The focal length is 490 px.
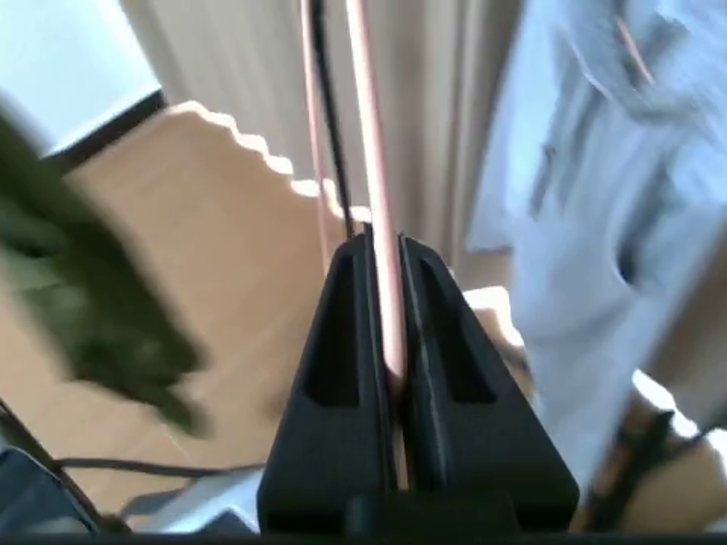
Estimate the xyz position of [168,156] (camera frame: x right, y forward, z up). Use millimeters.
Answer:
(-739, 1827, 440)

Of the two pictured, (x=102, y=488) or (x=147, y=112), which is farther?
(x=147, y=112)

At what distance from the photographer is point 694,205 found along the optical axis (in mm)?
352

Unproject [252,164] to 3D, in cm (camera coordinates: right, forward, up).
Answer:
(-39.8, 173.3, 38.6)

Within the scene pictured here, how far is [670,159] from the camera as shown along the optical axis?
359mm

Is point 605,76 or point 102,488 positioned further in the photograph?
point 102,488

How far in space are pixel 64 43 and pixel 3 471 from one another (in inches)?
69.43

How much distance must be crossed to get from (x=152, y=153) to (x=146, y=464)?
3.831 feet

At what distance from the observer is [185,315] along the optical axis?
4.719ft

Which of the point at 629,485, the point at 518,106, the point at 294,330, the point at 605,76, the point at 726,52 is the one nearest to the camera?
the point at 726,52

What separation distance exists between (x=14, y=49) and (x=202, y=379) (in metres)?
1.276

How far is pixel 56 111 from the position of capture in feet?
5.810

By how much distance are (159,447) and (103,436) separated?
0.170 m

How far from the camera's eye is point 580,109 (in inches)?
18.37

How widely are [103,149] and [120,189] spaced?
27.9 centimetres

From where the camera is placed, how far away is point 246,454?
3.893ft

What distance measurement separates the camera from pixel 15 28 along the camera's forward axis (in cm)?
153.0

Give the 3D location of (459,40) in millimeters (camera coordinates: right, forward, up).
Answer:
(143, 729, 347)

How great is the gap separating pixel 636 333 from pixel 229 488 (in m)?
0.721

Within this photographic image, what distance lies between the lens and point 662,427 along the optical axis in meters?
0.996

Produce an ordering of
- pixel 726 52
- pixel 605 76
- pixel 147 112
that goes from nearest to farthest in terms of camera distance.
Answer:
1. pixel 726 52
2. pixel 605 76
3. pixel 147 112

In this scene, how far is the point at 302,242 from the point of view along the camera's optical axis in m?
1.529
